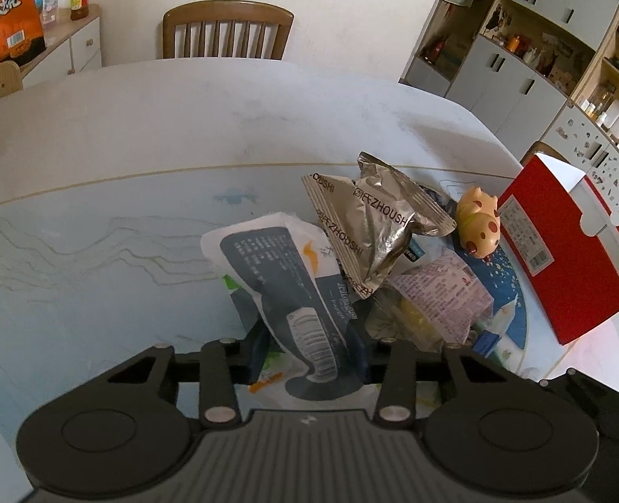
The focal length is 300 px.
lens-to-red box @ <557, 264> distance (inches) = 10.5
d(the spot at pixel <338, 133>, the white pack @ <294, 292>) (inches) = 11.7
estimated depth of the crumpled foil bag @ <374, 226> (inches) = 8.2
